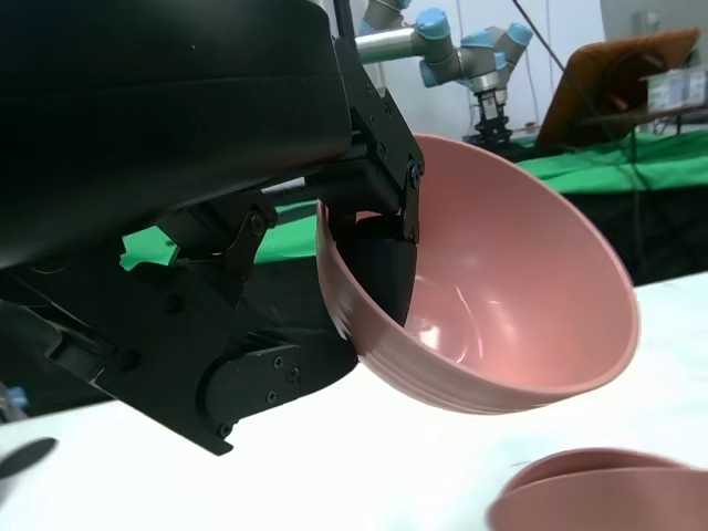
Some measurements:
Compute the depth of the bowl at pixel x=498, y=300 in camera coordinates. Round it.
19 cm
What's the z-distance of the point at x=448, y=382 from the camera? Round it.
12 cm
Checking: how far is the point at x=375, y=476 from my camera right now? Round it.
32 cm
